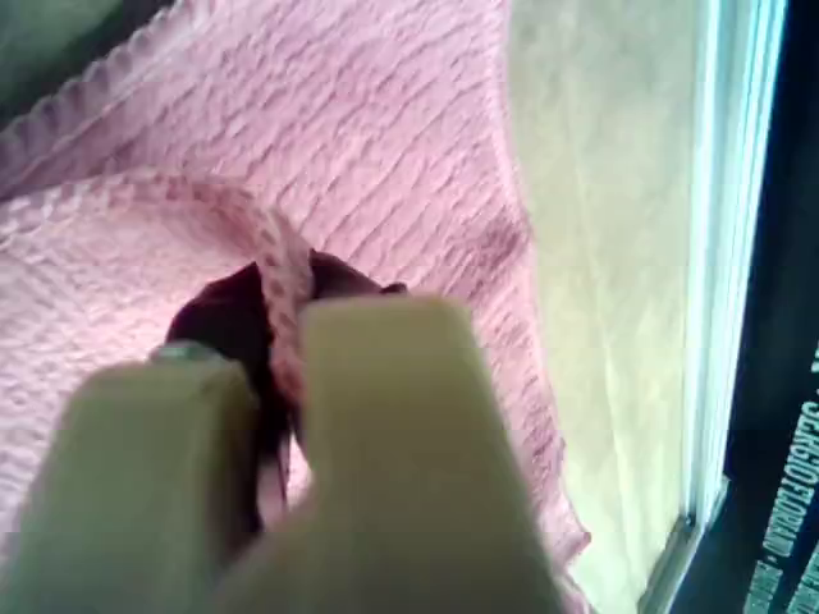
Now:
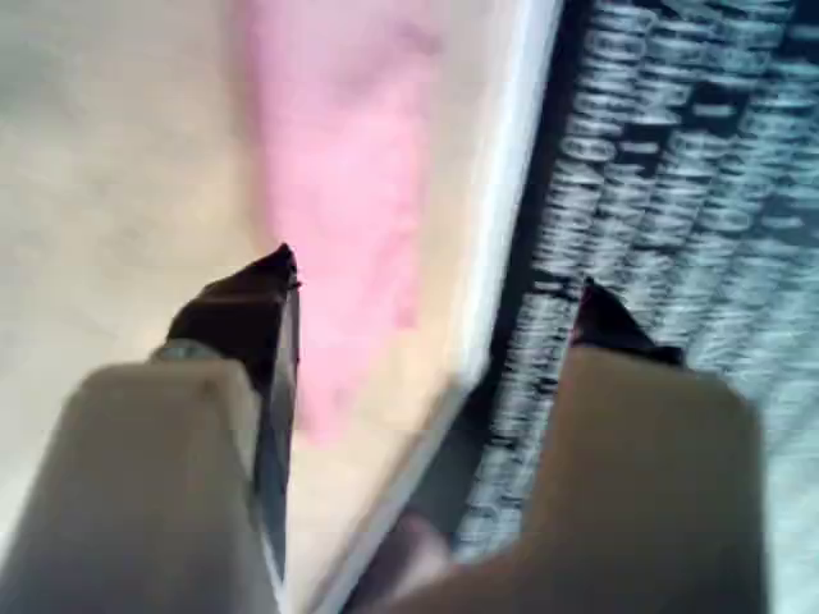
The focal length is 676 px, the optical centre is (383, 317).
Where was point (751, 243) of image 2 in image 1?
out of view
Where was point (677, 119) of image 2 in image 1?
out of view
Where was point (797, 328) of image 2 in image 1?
out of view
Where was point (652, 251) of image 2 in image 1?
out of view
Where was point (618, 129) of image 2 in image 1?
out of view
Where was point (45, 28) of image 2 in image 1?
out of view
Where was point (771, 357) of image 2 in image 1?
out of view
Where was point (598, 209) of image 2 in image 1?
out of view
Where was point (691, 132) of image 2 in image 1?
out of view
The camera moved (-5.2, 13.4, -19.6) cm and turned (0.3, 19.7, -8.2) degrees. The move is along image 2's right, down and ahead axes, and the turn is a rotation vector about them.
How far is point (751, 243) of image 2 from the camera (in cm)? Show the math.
Match in image 1: out of view, so can't triangulate
Estimated depth ≈ 59.5 cm
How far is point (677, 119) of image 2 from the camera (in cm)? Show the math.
Match in image 1: out of view, so can't triangulate
Estimated depth ≈ 55.3 cm
